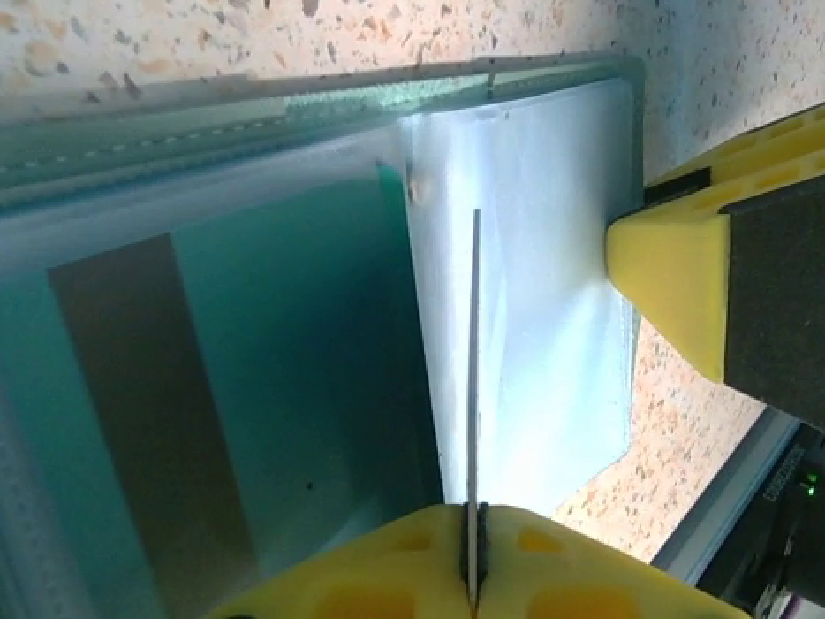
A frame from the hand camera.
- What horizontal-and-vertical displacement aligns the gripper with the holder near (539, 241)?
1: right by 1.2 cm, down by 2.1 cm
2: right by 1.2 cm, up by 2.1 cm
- 2
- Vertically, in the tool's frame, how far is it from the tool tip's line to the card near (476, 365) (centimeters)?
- Up by 0.8 cm
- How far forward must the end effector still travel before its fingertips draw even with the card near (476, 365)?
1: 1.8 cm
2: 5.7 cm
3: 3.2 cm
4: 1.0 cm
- 3
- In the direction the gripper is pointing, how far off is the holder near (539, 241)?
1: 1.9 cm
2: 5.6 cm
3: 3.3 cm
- 2
